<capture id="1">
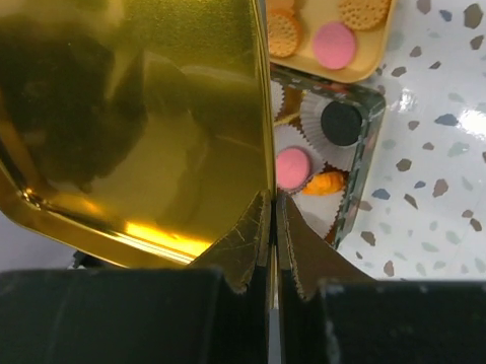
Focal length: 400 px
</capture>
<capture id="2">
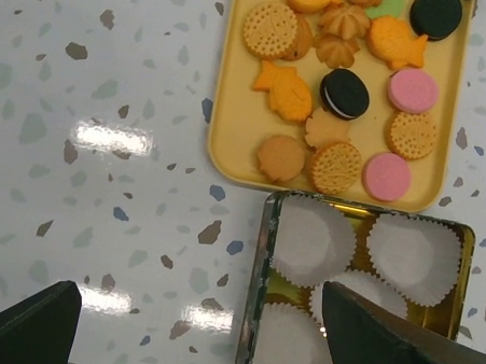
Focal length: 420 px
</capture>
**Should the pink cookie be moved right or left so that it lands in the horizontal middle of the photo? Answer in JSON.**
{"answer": "left"}

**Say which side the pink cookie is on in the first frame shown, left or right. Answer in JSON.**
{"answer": "right"}

